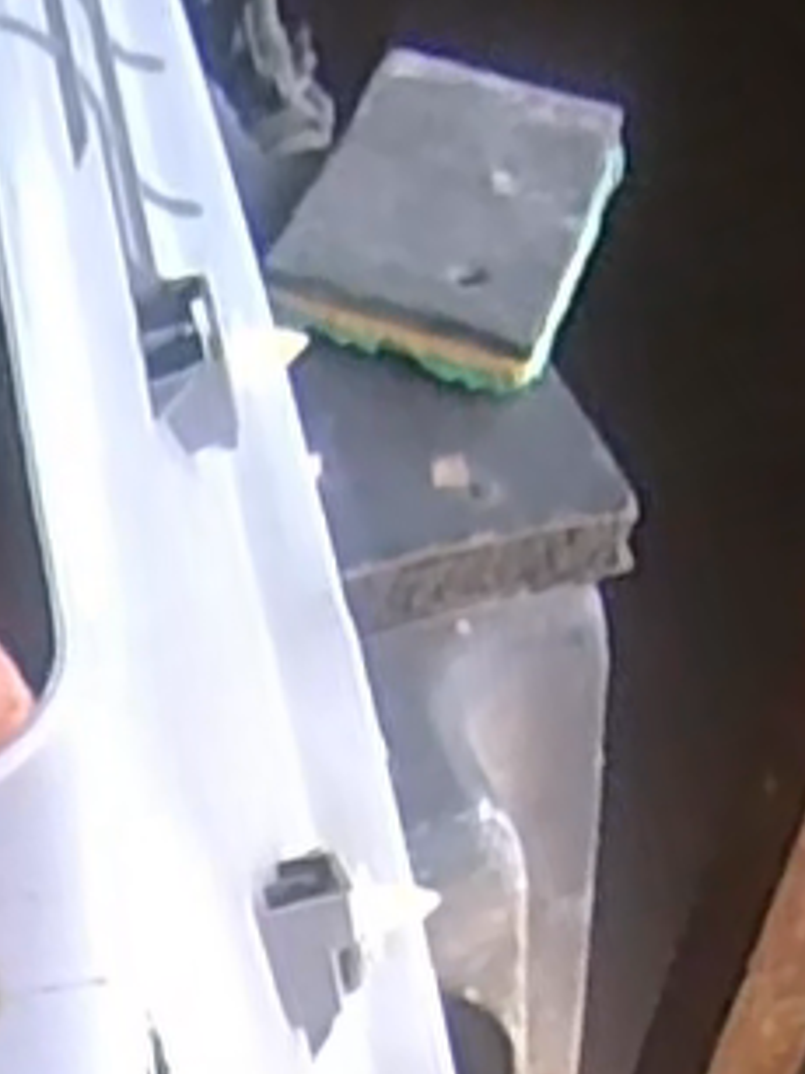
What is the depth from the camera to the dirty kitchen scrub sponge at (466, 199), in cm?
50.4
